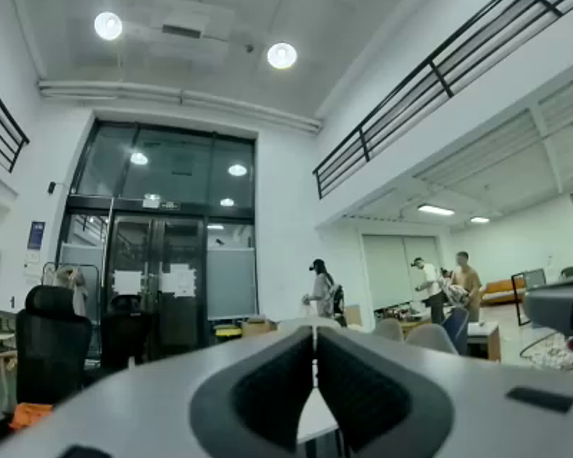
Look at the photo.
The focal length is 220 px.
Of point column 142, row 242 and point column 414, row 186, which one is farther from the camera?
Point column 142, row 242 is further away.
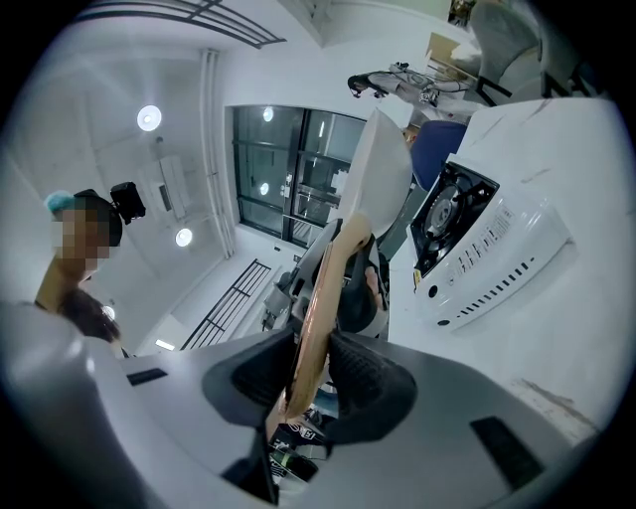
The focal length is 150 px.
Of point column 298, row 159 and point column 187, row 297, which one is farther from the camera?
Point column 187, row 297 is further away.
